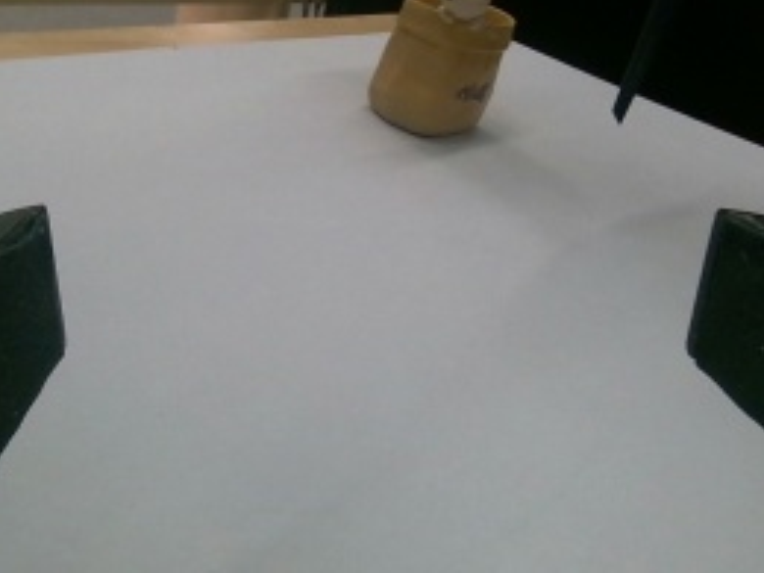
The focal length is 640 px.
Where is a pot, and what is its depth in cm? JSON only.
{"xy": [439, 69], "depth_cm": 39.7}
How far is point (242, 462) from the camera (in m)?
0.186
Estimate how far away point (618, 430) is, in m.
0.230
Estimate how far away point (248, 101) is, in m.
0.411
